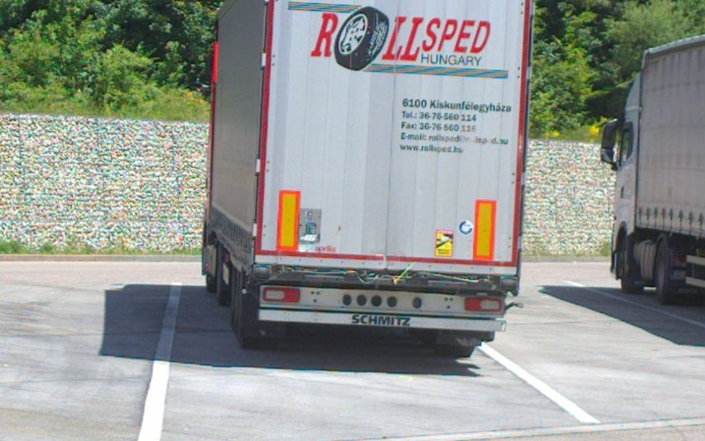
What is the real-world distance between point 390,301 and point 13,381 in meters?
4.54

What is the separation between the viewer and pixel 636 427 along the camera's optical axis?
22.4 meters

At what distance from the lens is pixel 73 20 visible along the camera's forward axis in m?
57.3

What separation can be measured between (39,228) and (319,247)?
1038 inches

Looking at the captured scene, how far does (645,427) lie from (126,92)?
36.7 m

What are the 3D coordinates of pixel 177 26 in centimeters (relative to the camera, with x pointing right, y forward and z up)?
(-371, 5991, 408)

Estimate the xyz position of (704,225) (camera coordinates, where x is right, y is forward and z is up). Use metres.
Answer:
(5.17, 41.93, -0.08)

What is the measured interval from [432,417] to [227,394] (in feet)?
6.87

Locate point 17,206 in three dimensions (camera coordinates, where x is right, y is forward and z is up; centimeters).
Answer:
(-622, 5232, 28)

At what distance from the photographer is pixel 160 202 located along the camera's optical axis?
55032 millimetres

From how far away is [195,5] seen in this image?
5942 cm

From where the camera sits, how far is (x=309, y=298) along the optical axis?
26.9 m

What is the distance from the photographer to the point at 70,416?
69.6ft

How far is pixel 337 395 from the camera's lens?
24.0m

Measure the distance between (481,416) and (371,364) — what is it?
4.94 meters

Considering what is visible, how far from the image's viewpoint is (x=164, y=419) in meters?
21.2

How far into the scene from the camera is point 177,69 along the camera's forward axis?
59.6m
